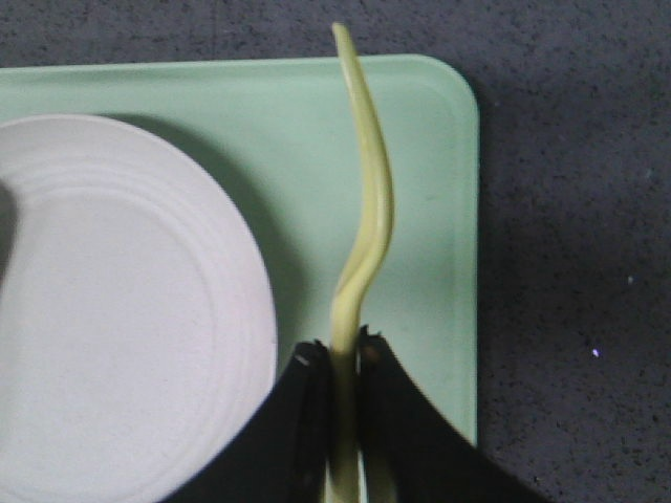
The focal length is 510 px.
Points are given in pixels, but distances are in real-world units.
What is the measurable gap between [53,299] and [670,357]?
0.30 m

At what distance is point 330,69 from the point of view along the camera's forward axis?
9.99 inches

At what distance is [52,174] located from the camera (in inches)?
10.76

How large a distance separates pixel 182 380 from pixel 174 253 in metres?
0.06

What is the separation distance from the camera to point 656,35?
246mm

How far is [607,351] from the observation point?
23.5 cm

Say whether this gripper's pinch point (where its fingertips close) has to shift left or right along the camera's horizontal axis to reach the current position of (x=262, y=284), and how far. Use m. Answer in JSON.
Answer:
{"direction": "left", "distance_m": 0.034}

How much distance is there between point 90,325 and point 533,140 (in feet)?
0.78

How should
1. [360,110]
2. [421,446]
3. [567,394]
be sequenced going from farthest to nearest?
[567,394] > [360,110] > [421,446]

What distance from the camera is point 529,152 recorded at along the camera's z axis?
9.74 inches

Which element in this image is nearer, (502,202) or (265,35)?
(502,202)

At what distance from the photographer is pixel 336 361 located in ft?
0.34

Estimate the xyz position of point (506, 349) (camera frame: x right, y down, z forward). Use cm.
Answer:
(8.1, 5.1, 24.1)

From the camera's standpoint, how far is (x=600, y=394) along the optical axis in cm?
23.4

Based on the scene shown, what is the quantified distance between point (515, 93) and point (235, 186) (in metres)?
0.14

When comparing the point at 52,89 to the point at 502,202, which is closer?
the point at 502,202

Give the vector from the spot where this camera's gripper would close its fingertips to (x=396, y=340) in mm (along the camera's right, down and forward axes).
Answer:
(28, 16, 129)

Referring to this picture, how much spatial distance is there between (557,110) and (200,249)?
0.611ft

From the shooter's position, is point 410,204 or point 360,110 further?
point 410,204

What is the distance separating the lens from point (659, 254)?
23.6cm

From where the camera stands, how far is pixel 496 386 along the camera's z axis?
24.0cm

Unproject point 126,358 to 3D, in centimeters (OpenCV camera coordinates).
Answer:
(-10.3, 6.0, 26.0)

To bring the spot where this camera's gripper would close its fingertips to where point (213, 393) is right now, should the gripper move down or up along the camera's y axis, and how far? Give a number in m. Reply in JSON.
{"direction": "down", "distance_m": 0.044}

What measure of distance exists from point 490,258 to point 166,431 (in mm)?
178

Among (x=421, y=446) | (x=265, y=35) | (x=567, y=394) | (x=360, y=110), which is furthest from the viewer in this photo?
(x=265, y=35)

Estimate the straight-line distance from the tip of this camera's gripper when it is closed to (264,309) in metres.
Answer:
0.12

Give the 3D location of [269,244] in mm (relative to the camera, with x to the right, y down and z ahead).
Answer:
(-31, 3, 258)
